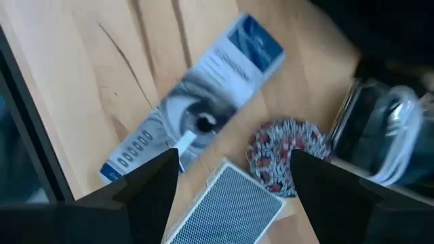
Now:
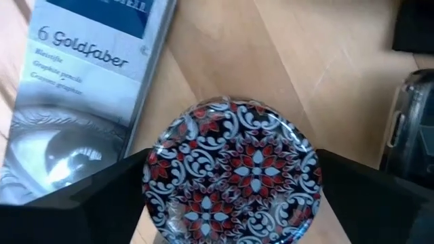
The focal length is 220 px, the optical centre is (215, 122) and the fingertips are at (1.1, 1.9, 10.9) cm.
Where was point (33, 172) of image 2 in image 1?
[171, 118]
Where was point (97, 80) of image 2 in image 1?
[233, 83]
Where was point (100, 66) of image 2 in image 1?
[237, 76]
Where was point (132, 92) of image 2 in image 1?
[248, 95]
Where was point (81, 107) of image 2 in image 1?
[219, 94]
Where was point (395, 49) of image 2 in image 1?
[355, 76]
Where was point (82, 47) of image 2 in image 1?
[233, 64]
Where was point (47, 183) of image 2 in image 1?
[178, 127]
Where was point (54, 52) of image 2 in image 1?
[218, 61]
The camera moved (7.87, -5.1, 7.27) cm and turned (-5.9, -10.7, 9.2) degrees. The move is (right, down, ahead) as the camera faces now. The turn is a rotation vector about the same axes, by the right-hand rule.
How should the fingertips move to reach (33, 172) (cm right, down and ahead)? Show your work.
Match in image 1: (171, 118)
Lens distortion: small
Without the rotation = (171, 118) rotated by (5.9, 10.7, -9.2) degrees = (211, 99)
Parallax in x = 211 − 33 = 178 px
Pixels from centre = 211 − 215 = -4 px
Depth = (focal length × move right − pixels from centre × move ahead) / parallax = (220 × 7.87 − (-4) × 7.27) / 178 = (1731.4 − (-29.08)) / 178 = 1760.48 / 178 = 9.9 cm
Right of the camera = (x − centre x) × depth / focal length = (33 − 215) × 9.9 / 220 = -8.2 cm
Down from the camera = (y − centre y) × depth / focal length = (172 − 122) × 9.9 / 220 = 2.2 cm
Offset = (right, down, depth) − fingertips = (-8.2, 2.2, 9.9) − (1.1, 1.9, 10.9) = (-9.3, 0.3, -1.0) cm
Between the fingers? no
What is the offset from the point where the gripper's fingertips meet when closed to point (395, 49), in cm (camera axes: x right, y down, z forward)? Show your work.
Match in image 1: (355, 76)
Lens distortion: small
Without the rotation = (355, 76) rotated by (5.9, 10.7, -9.2) degrees = (414, 12)
Parallax in y = 12 − 49 = -37 px
Pixels from centre = 12 − 122 = -110 px
Depth = (focal length × move down − pixels from centre × move ahead) / parallax = (220 × (-5.1) − (-110) × 7.27) / (-37) = (-1122 − (-799.7)) / (-37) = -322.3 / (-37) = 8.7 cm
Right of the camera = (x − centre x) × depth / focal length = (395 − 215) × 8.7 / 220 = 7.1 cm
Down from the camera = (y − centre y) × depth / focal length = (49 − 122) × 8.7 / 220 = -2.9 cm
Offset = (right, down, depth) − fingertips = (7.1, -2.9, 8.7) − (1.1, 1.9, 10.9) = (6.0, -4.8, -2.2) cm
Between the fingers? no
